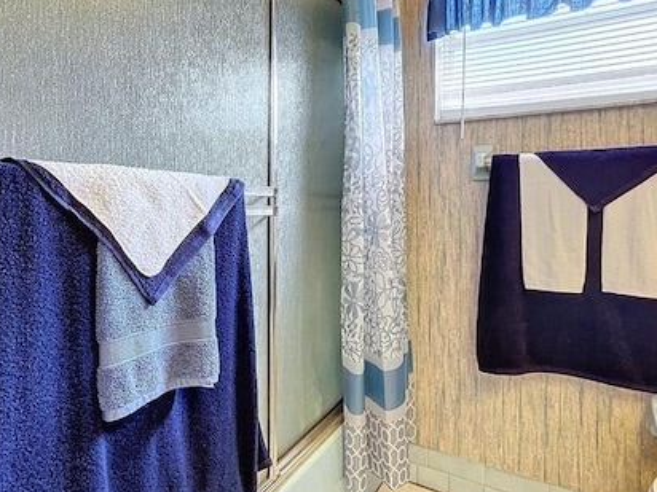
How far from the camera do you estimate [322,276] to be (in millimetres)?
1457

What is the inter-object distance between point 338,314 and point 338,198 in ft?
1.43

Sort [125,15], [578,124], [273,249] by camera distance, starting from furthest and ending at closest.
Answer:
1. [578,124]
2. [273,249]
3. [125,15]

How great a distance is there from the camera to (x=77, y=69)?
65cm

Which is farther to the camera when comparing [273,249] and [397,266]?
[397,266]

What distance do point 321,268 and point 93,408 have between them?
2.99 ft

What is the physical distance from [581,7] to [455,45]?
16.4 inches

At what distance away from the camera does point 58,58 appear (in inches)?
24.6

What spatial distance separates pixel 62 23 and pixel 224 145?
417mm

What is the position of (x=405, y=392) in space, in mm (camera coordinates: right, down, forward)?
(266, 505, 1531)

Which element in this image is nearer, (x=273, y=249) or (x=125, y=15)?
(x=125, y=15)

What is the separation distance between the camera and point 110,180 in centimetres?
58

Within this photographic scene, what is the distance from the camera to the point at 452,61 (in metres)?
1.55

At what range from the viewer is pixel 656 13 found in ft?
4.17

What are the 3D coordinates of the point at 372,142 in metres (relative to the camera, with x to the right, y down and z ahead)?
(0.14, -0.35, 1.32)

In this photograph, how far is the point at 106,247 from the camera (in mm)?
578

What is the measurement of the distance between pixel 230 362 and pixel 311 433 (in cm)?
68

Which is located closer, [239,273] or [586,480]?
[239,273]

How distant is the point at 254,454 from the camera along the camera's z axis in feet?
2.92

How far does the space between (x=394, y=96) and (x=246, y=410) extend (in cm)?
109

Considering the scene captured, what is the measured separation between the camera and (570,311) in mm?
1391

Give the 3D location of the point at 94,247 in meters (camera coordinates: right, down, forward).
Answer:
(-0.34, 0.00, 0.58)

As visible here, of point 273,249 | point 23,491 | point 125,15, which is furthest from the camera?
point 273,249
